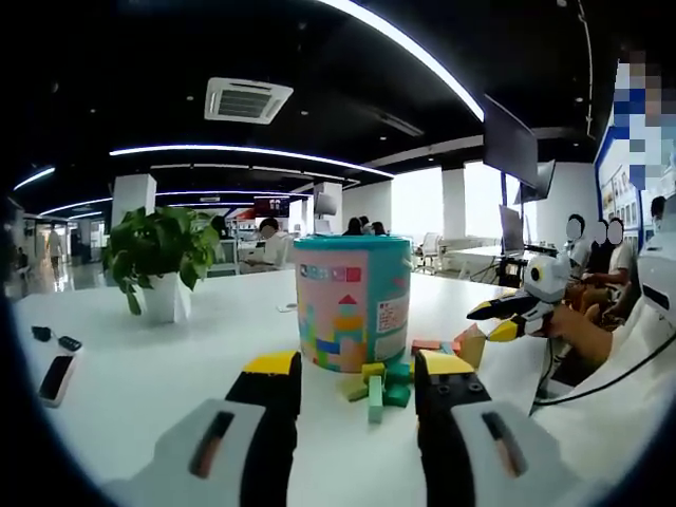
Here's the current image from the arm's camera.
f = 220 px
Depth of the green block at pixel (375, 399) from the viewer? Close to 213 mm.
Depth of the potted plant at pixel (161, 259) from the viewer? Close to 350 mm.
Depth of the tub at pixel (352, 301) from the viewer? Close to 297 mm.
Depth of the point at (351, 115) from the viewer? Close to 3154 mm.
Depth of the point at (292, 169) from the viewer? Close to 5489 mm.
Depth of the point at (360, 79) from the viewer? Close to 2171 mm.
